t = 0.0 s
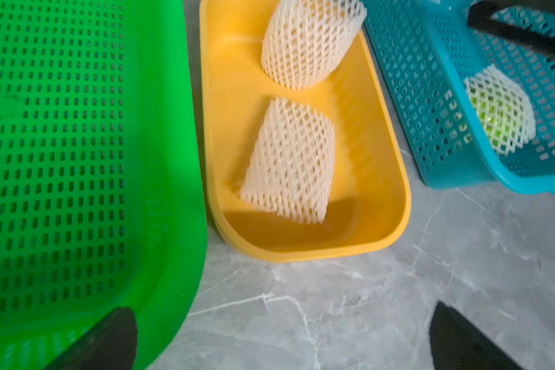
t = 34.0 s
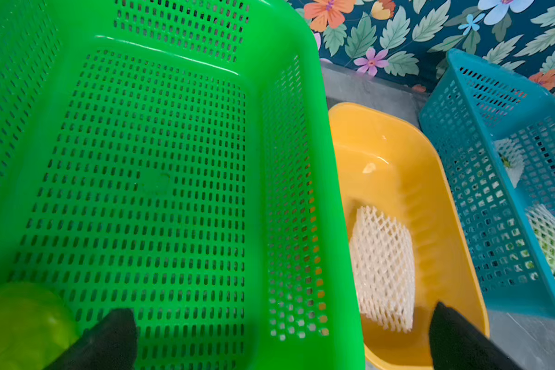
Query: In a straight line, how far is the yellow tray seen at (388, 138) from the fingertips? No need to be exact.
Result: 333 mm.
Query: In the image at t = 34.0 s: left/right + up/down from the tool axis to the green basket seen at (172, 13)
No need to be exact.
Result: 120 mm left, 60 mm up.
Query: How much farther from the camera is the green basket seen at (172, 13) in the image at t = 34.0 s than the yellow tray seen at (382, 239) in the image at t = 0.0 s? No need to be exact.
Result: 97 mm.
